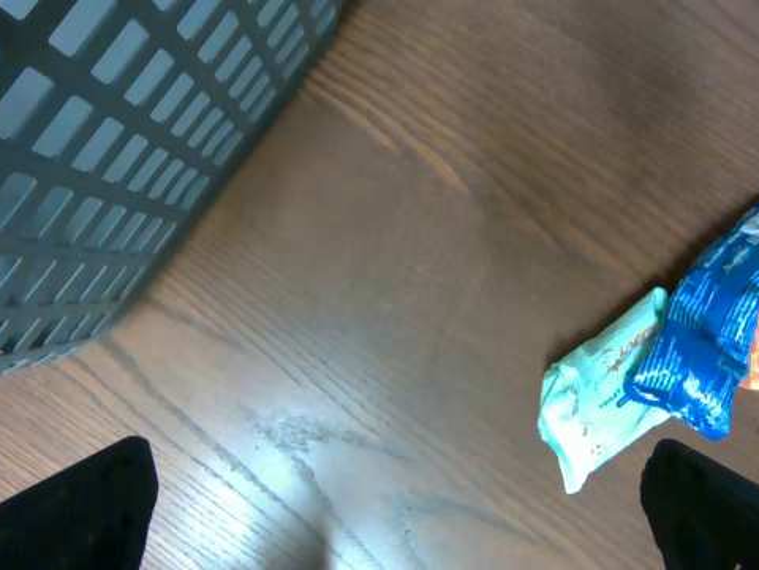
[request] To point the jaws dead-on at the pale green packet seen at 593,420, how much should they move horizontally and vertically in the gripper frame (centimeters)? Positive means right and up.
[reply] [12.6, -14.7]
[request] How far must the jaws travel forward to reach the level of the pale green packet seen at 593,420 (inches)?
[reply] 7.2
